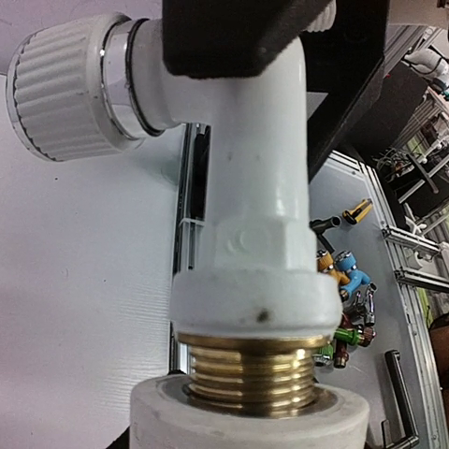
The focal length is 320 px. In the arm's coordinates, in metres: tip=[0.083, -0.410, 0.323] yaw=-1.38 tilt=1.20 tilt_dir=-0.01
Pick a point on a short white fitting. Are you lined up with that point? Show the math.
Short white fitting: pixel (253, 285)
Where the gripper would land if lowered straight down: (123, 417)
Gap right in the image ≈ -0.026 m, ignoring height (the point only appears right of the landing spot because of the viewpoint)
Gap up in the image ≈ 0.003 m
Image right, in the arm's axes = (cos(yaw), sin(yaw)) = (cos(-1.38), sin(-1.38)) = (0.190, -0.982)
Image up, in the arm's axes = (-sin(yaw), cos(yaw)) = (0.982, 0.190)
Move = gap right × image right + gap up × image up = -0.026 × (0.190, -0.982) + 0.003 × (0.982, 0.190) = (-0.002, 0.026) m
Target = tip + move = (0.083, -0.410) + (-0.002, 0.026) = (0.081, -0.384) m
Distance to move = √((-0.002)² + 0.026²) = 0.026 m
Lined up (within 0.02 m)? 0.026 ≥ 0.02, so no
